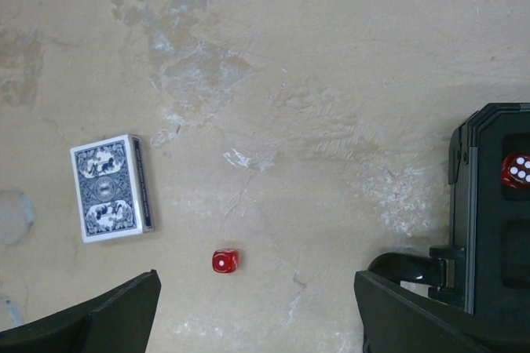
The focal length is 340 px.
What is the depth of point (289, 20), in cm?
28.7
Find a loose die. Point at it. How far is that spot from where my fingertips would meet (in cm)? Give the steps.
Where the fingertips would meet: at (256, 276), depth ≈ 14.6 cm
Loose die: at (226, 261), depth ≈ 28.1 cm
Forward = object depth − fingertip depth = 28.1 − 14.6 = 13.5 cm
Right of the fingertips ≈ -2.7 cm
Down from the fingertips ≈ 2.1 cm
Total distance = √(forward² + right² + down²) = √(13.5² + (-2.7)² + 2.1²) = 13.9 cm
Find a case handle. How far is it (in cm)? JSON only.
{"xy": [410, 271], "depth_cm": 23.3}
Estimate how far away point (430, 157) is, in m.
0.259
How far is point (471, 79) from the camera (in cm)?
25.2
